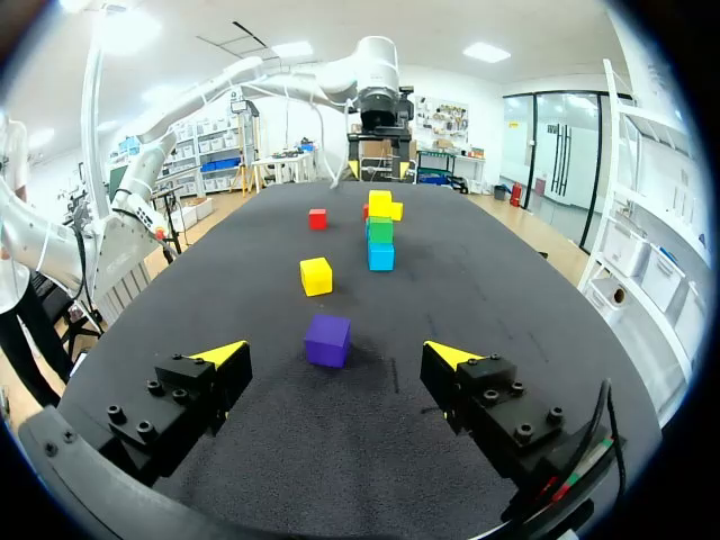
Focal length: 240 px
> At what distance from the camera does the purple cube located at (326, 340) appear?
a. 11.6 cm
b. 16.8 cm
b.
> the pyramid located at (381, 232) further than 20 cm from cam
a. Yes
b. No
a.
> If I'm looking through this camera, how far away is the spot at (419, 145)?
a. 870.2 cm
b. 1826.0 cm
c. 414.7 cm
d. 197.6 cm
c.
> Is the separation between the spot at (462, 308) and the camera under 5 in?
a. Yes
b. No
b.
